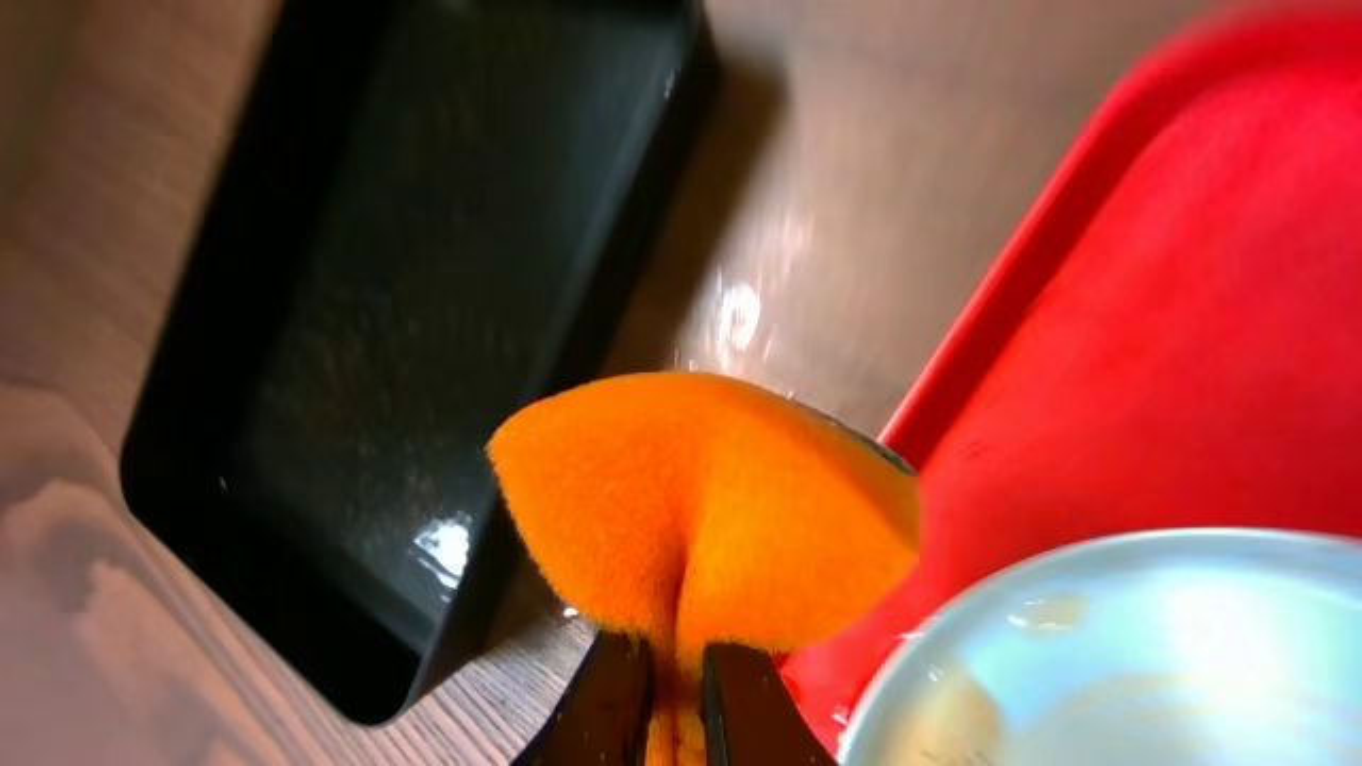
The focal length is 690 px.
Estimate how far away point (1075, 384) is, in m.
0.18
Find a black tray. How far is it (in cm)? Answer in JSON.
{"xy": [464, 135], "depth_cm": 27.6}
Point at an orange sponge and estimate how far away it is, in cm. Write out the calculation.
Pixel: (716, 518)
Endpoints: (578, 605), (863, 444)
Size in the image = √((863 - 578)² + (605 - 444)²) = 327 px
Actual size ≈ 4.3 cm
Depth = focal length × actual size / size in the image = 690 × 4.3 / 327 = 9.1 cm
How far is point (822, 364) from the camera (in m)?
0.21
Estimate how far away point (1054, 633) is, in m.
0.18
